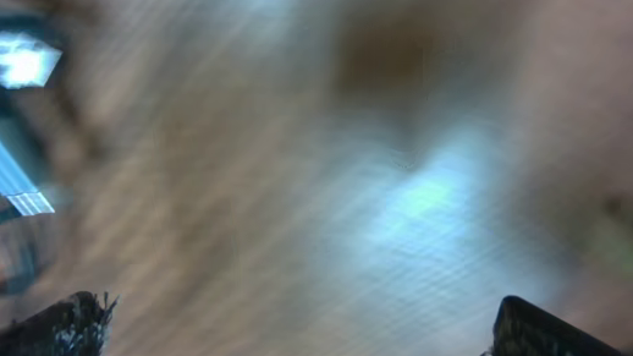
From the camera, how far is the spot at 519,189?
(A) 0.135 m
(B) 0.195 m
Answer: (A)
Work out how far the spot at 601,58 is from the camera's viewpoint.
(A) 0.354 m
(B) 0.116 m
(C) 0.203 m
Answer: (B)
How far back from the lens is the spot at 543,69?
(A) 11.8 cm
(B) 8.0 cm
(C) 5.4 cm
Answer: (A)
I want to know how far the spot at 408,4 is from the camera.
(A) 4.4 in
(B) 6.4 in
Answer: (A)
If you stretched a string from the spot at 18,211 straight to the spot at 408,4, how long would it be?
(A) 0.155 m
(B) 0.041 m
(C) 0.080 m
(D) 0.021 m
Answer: (A)
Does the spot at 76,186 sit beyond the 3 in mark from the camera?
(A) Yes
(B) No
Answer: (A)
